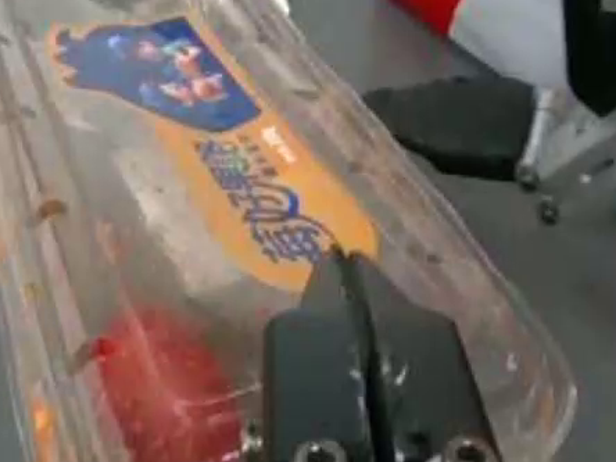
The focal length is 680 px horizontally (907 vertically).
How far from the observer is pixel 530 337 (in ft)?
0.678

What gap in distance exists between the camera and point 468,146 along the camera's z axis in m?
0.205

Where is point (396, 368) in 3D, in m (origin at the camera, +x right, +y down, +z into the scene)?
(0.015, 0.017, 0.113)

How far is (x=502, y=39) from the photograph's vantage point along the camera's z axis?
318 mm

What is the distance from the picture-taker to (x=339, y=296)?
132 mm

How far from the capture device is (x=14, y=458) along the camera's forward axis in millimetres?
138

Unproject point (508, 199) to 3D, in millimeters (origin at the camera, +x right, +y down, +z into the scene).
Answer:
(78, -9, 267)

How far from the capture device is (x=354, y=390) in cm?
10.8

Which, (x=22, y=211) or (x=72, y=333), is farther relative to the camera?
(x=22, y=211)

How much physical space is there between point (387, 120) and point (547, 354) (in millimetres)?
73

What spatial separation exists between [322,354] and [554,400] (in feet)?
0.346

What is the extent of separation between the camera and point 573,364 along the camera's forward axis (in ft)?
0.671

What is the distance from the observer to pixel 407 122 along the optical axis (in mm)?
217

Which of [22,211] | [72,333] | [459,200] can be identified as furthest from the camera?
[459,200]

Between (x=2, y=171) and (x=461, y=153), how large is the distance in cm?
13.3

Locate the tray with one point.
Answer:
[179, 199]

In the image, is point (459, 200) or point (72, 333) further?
point (459, 200)

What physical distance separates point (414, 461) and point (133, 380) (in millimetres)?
72
